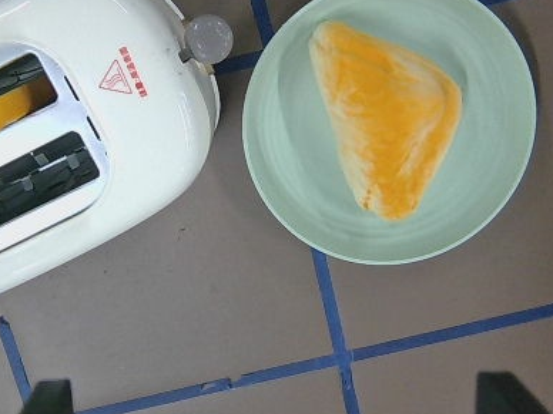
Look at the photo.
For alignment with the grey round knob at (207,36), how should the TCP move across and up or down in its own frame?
Left 1.9 centimetres; up 10.0 centimetres
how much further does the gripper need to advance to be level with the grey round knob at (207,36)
17.6 centimetres
